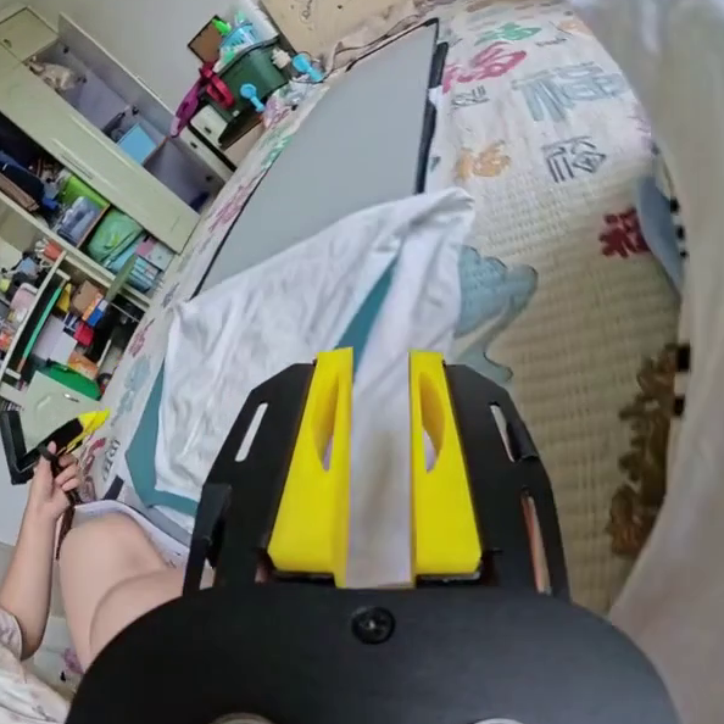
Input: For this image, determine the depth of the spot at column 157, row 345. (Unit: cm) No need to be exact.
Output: Its depth is about 64 cm.
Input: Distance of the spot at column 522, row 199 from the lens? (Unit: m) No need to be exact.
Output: Depth: 0.25 m.
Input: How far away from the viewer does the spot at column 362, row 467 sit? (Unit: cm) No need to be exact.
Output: About 22 cm.
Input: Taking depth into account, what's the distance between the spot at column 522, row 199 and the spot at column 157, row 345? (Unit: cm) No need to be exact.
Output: Approximately 68 cm.
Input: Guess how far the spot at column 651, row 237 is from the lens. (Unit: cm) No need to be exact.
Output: About 16 cm from the camera.
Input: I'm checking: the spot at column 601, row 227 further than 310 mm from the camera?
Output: no
